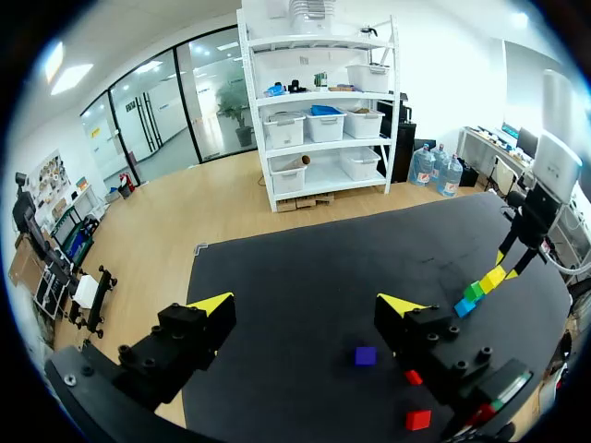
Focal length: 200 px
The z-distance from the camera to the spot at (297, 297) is 34.7 centimetres.
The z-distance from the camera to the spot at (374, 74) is 103.2 centimetres.
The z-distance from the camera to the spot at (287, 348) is 27.4 centimetres.
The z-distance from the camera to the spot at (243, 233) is 156.2 centimetres.
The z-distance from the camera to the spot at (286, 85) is 140.5 centimetres.
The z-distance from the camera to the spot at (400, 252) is 40.3 centimetres.
